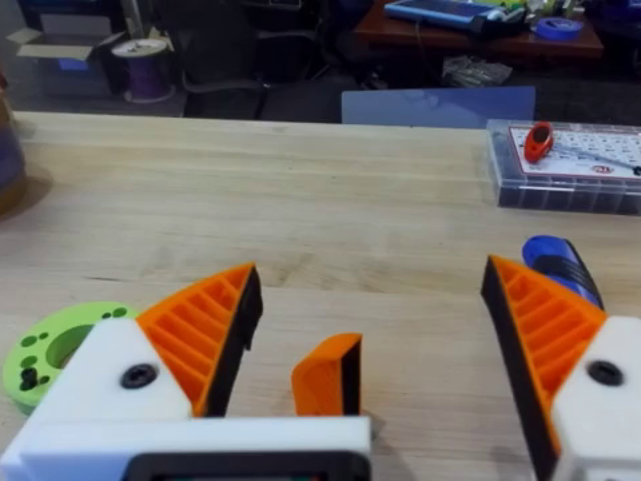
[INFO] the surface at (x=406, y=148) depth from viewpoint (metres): 0.59
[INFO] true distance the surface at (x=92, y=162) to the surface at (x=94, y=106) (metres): 2.47
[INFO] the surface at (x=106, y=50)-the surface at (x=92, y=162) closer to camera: surface at (x=92, y=162)
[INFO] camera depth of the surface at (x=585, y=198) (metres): 0.47
